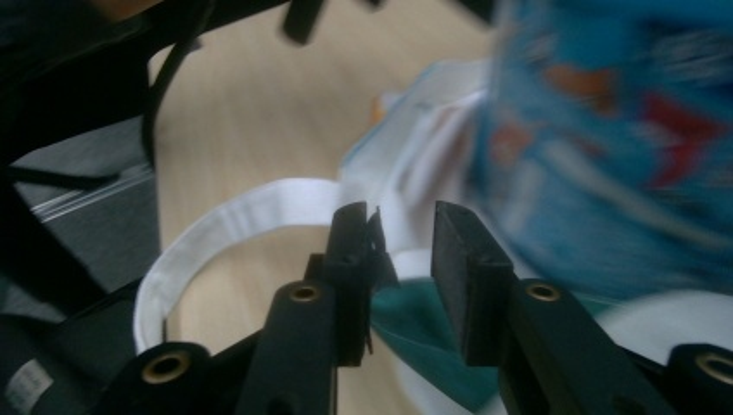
How far is the white strap at (242, 211) to the blurred snack bag at (604, 147)?
200 millimeters
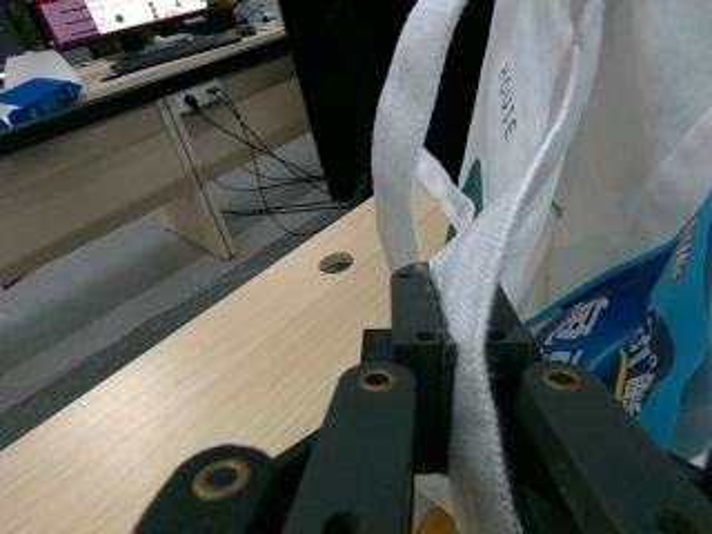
How far is point (399, 150) to the white hem at (475, 334)?
104 millimeters
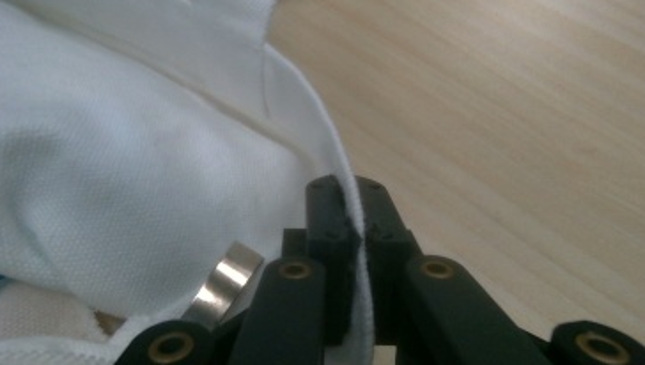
How far is point (621, 110) to point (536, 218)?
66 millimeters
